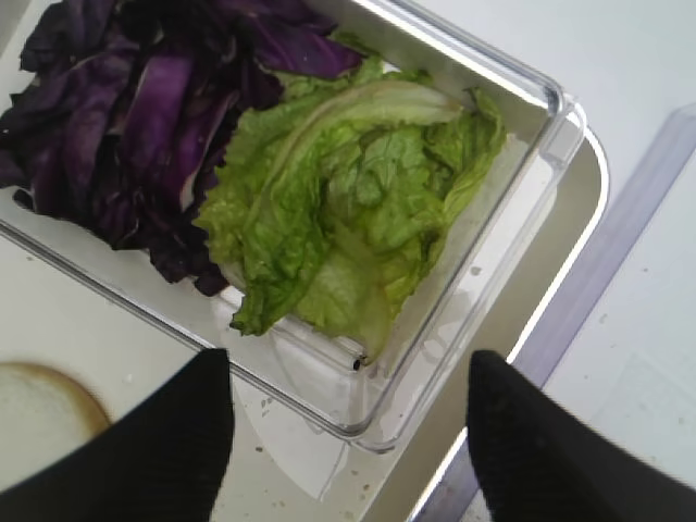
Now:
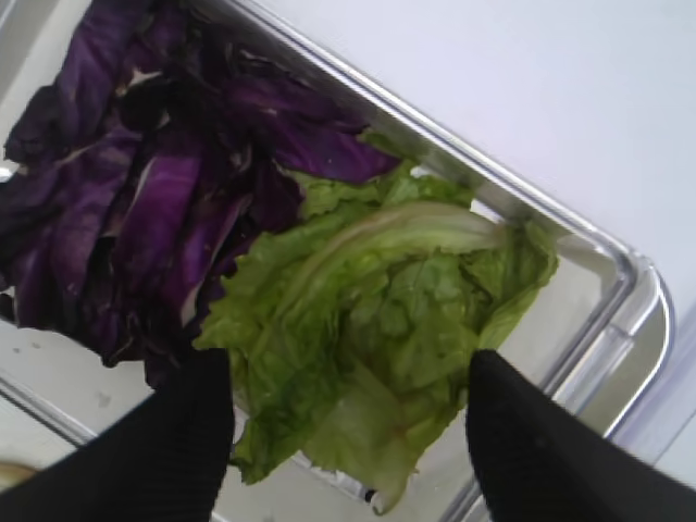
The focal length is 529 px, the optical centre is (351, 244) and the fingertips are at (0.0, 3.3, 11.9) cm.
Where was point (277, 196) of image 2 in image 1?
[261, 88]
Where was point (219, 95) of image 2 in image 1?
[206, 1]
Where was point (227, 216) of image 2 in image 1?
[217, 110]
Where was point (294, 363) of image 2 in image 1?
[282, 230]
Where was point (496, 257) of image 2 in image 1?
[455, 137]
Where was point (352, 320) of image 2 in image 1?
[332, 190]
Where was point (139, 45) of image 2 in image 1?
out of view
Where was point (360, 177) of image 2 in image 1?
[332, 72]
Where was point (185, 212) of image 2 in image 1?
[180, 108]
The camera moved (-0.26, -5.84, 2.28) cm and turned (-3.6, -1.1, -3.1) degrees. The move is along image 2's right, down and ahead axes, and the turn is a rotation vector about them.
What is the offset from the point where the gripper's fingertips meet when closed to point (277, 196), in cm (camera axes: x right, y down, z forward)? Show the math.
Match in image 1: (261, 88)
Lens distortion: small
Without the rotation = (261, 88) rotated by (3.6, 1.1, 3.1) degrees = (279, 47)
Disparity in y = 47 - 196 = -149 px
Pixels from centre = 47 - 244 = -197 px
Depth = (focal length * move down - pixels from centre * move ahead) / disparity = (529 * (-5.84) - (-197) * 2.28) / (-149) = (-3089.36 - (-449.16)) / (-149) = -2640.2 / (-149) = 17.7 cm
Right of the camera = (x - centre x) * depth / focal length = (277 - 351) * 17.7 / 529 = -2.5 cm
Down from the camera = (y - centre y) * depth / focal length = (196 - 244) * 17.7 / 529 = -1.6 cm
Offset = (right, down, depth) - fingertips = (-2.5, -1.6, 17.7) - (0.0, 3.3, 11.9) = (-2.5, -4.9, 5.8) cm
Between the fingers? no
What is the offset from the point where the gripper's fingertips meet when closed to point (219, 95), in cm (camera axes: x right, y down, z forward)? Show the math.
Match in image 1: (206, 1)
Lens distortion: small
Without the rotation = (206, 1) rotated by (3.6, 1.1, 3.1) degrees = (227, -47)
Disparity in y = -47 - 95 = -142 px
Pixels from centre = -47 - 244 = -291 px
Depth = (focal length * move down - pixels from centre * move ahead) / disparity = (529 * (-5.84) - (-291) * 2.28) / (-142) = (-3089.36 - (-663.48)) / (-142) = -2425.88 / (-142) = 17.1 cm
Right of the camera = (x - centre x) * depth / focal length = (219 - 351) * 17.1 / 529 = -4.3 cm
Down from the camera = (y - centre y) * depth / focal length = (95 - 244) * 17.1 / 529 = -4.8 cm
Offset = (right, down, depth) - fingertips = (-4.3, -4.8, 17.1) - (0.0, 3.3, 11.9) = (-4.3, -8.1, 5.2) cm
Between the fingers? no
